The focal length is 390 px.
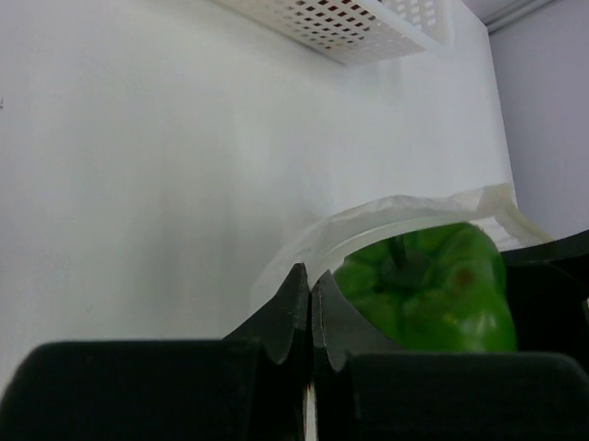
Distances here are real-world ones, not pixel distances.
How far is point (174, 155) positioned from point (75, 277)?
0.10m

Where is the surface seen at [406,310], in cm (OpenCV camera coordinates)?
(4.0, 3.2, 13.7)

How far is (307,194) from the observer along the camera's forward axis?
0.34 meters

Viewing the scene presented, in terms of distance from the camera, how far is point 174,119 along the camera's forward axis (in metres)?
0.27

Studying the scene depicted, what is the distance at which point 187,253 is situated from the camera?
10.26 inches

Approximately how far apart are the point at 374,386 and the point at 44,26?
0.916 feet

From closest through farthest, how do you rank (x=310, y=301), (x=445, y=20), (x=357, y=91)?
(x=310, y=301)
(x=445, y=20)
(x=357, y=91)

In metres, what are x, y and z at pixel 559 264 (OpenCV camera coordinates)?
(0.121, 0.020, 0.174)

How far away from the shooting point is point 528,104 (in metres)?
0.73

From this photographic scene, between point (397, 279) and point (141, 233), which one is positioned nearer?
point (397, 279)

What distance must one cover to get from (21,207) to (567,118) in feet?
2.66

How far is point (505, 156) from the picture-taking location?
0.70 meters

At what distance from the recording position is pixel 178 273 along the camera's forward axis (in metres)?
0.25

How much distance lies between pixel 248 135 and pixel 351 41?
12.6 centimetres

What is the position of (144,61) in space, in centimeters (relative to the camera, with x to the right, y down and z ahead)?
(-10.1, -10.7, 26.7)

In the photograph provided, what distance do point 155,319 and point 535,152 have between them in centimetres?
74.3

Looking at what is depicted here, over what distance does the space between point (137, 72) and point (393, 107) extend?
306 mm

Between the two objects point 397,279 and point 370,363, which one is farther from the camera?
point 397,279

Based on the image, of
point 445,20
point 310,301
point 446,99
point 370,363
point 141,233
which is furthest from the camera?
point 446,99

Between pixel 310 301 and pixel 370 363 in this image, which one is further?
pixel 310 301

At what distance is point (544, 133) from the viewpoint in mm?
709

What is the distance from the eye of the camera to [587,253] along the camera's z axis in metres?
0.17

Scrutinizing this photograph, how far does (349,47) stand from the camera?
359 mm
